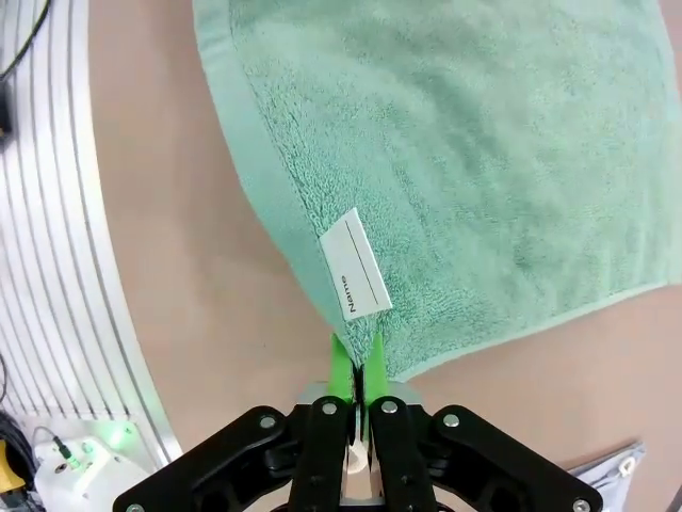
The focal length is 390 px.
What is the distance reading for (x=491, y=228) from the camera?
0.210m

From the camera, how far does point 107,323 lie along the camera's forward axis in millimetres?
370

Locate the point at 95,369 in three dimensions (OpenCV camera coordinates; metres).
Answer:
(-0.296, 0.130, 0.385)

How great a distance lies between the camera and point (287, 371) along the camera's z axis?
0.796 feet

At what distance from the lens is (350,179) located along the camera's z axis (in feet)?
0.627

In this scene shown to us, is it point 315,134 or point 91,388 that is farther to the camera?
point 91,388

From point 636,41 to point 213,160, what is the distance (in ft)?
0.972

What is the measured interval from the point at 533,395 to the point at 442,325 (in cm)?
11.7

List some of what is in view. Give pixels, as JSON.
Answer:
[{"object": "white label", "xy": [354, 264]}]

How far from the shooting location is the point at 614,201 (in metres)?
0.210

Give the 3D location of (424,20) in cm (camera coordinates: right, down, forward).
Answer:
(4.4, -12.9, 17.7)

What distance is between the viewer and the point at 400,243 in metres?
0.202

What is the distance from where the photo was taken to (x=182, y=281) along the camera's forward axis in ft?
0.736

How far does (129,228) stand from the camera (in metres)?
0.215

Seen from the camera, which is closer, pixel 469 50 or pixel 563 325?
pixel 469 50

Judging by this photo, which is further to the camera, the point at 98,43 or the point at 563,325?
the point at 563,325

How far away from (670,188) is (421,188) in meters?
0.202

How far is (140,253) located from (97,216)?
7.05 inches
